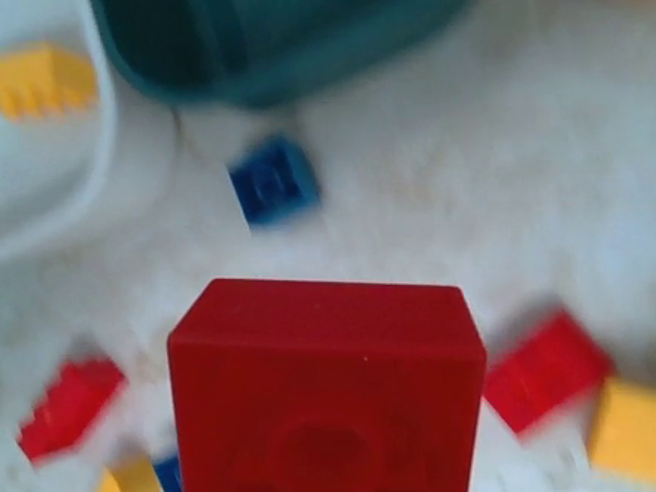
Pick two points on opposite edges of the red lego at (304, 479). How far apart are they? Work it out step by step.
Real size ~ 2.9 cm
Edges: (184, 479), (467, 479)
Size in pixels = 467 - 184 = 283 px
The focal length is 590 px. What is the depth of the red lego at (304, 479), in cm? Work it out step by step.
Distance from the camera = focal length * real size / size in pixels = 590 * 2.9 / 283 = 6.0 cm
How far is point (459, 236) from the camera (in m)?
0.256
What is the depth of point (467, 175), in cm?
25.2
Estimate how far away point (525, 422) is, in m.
0.235
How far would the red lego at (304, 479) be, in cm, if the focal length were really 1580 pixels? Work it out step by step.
Distance from the camera = focal length * real size / size in pixels = 1580 * 2.9 / 283 = 16.2 cm
